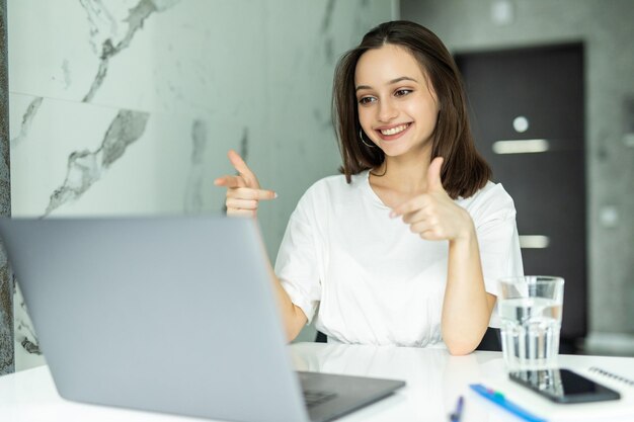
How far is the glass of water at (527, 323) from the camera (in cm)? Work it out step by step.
Edge pixels: (530, 275), (530, 369)
Real size across the line of sight: about 13.1 cm
Size in the image = 369 - 275 = 94 px
Focal length: about 750 px
Distance = focal length * real size / size in the image = 750 * 13.1 / 94 = 104.5 cm
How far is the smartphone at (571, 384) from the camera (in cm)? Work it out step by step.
Edge pixels: (508, 374), (620, 398)
Real size across the line of sight: about 13.4 cm
Size in the image = sqrt((620 - 508)^2 + (398 - 374)^2) = 115 px
Distance = focal length * real size / size in the image = 750 * 13.4 / 115 = 87.4 cm
